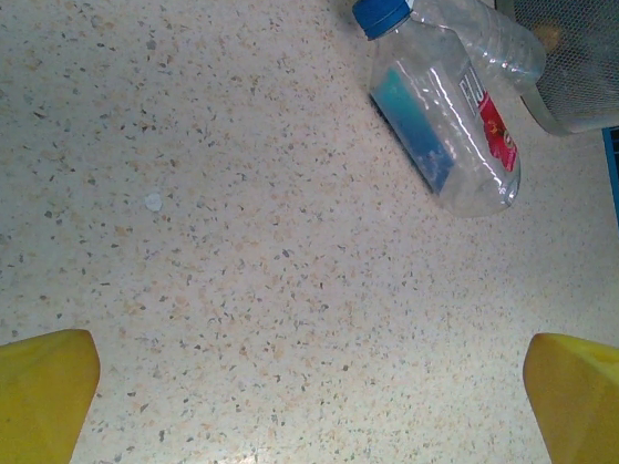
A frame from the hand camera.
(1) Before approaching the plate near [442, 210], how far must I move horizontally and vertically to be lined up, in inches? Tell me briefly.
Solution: No plate in view, so I can't say.
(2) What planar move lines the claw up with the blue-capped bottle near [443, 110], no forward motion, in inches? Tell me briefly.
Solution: Slide 3.1 in right and 0.1 in up.
